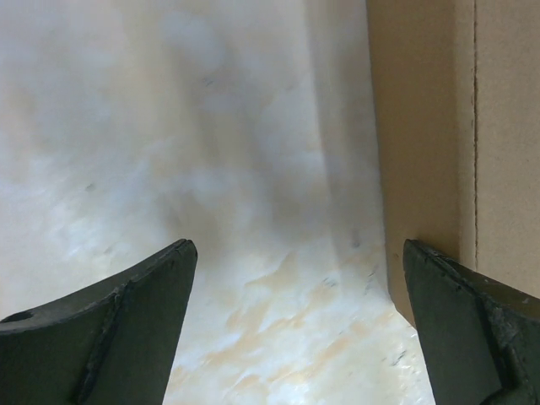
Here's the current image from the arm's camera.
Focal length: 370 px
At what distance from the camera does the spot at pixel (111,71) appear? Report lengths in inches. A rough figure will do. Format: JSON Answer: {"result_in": 6}
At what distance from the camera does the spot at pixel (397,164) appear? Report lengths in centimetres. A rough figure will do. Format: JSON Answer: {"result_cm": 15}
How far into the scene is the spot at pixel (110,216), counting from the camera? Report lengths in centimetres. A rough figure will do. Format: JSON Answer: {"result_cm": 16}
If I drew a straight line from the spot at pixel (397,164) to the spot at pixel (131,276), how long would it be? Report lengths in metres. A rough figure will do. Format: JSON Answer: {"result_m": 0.11}
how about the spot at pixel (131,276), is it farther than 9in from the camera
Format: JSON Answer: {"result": false}
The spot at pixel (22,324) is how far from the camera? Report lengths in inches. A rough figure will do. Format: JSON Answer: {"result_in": 3}
